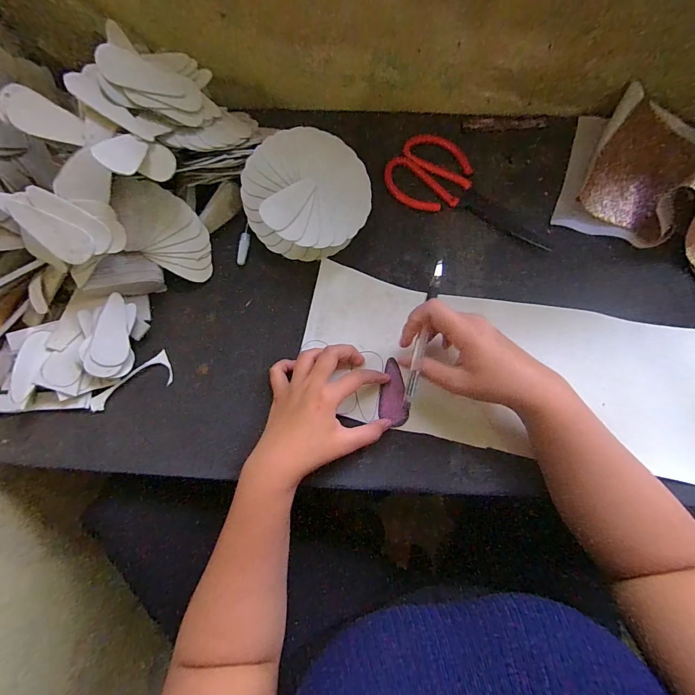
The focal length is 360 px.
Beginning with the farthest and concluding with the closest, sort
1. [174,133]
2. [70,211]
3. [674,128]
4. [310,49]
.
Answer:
1. [674,128]
2. [310,49]
3. [174,133]
4. [70,211]

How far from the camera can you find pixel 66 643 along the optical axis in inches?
19.57

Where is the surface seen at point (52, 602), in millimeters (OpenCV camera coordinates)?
(-385, 333, 471)

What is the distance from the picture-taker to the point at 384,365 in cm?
38.0

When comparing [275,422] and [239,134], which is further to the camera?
[239,134]

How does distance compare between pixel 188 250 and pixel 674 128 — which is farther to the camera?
pixel 674 128

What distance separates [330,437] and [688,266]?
0.43 m

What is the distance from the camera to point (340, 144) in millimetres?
391

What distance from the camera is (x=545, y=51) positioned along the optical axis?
1.251 feet

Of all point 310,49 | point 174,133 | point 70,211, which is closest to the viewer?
point 70,211

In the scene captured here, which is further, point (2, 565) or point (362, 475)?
point (2, 565)

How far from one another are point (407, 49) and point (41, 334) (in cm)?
47.4

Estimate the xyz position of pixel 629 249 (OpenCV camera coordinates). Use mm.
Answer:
(316, -109, 403)

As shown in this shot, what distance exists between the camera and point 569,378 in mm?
378

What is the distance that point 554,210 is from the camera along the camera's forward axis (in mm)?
423

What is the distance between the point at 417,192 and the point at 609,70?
239 mm

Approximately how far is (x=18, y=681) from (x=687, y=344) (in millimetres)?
839

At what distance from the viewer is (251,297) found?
40.1 cm

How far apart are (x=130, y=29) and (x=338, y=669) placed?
2.094ft

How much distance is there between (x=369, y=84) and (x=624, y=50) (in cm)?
26.7

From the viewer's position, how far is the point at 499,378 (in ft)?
0.98

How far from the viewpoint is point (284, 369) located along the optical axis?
36.6 centimetres

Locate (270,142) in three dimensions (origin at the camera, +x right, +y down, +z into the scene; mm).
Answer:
(-80, -213, 375)
